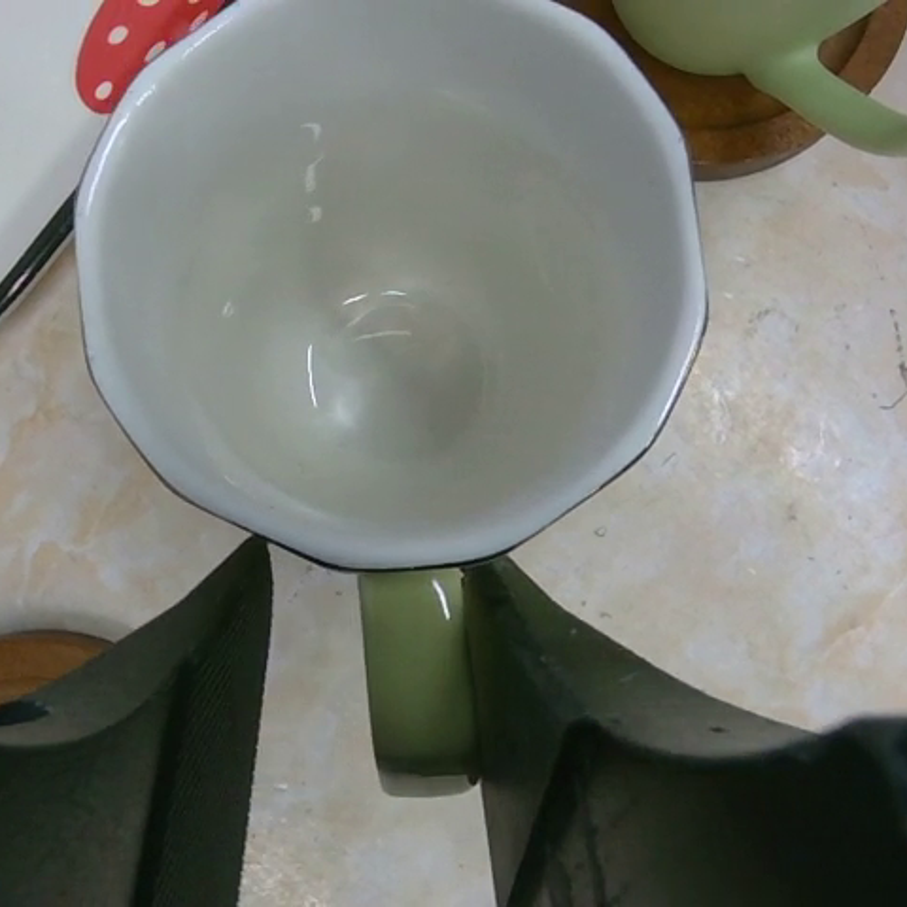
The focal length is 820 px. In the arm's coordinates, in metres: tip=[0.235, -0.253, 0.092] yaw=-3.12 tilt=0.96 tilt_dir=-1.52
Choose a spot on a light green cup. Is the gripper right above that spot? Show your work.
Light green cup: at (751, 38)
Where the gripper would land: (366, 559)
Offset right in the picture ~ 0.089 m
Offset up in the picture ~ 0.120 m
Picture right, in the arm's axes = (cos(yaw), sin(yaw)) = (cos(-3.12), sin(-3.12)) = (-1.000, -0.022)
Picture up, in the arm's axes = (-sin(yaw), cos(yaw)) = (0.022, -1.000)
Move = offset right * picture right + offset up * picture up = 0.089 * (-1.000, -0.022) + 0.120 * (0.022, -1.000) = (-0.086, -0.122) m
Goal = tip + move = (0.235, -0.253) + (-0.086, -0.122) = (0.149, -0.375) m
Distance to move = sqrt((-0.086)**2 + (-0.122)**2) = 0.149 m
Lined up (within 0.02 m)? 0.149 >= 0.02, so no
